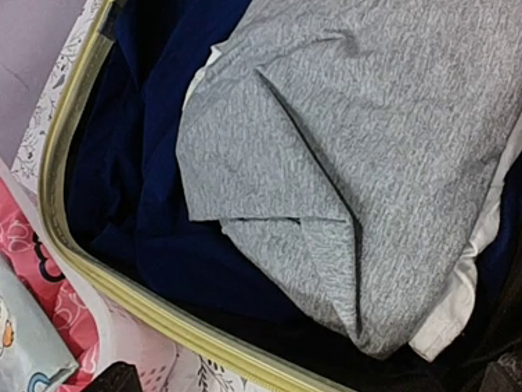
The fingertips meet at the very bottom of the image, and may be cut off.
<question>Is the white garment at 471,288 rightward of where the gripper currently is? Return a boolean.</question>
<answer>true</answer>
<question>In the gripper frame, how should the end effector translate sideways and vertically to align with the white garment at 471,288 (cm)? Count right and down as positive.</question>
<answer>7.4, 5.6</answer>
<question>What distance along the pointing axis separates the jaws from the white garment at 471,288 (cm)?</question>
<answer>9.1</answer>
